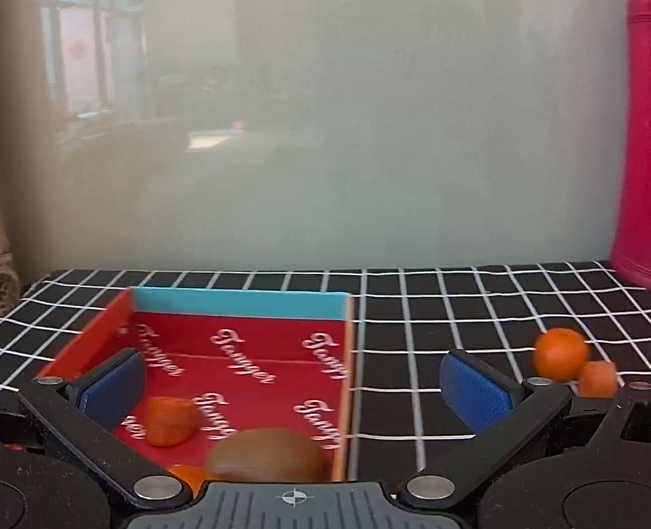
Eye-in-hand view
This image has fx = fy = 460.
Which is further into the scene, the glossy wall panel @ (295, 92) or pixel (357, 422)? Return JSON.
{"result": "glossy wall panel @ (295, 92)"}
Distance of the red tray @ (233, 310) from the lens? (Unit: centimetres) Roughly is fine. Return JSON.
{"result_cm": 33}
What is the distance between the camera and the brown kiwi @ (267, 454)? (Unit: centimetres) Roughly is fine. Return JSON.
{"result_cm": 20}
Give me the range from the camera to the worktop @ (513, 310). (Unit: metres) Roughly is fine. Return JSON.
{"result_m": 0.40}
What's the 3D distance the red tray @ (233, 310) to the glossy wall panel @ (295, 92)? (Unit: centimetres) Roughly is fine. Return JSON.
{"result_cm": 26}
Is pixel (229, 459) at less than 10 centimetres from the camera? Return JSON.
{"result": false}
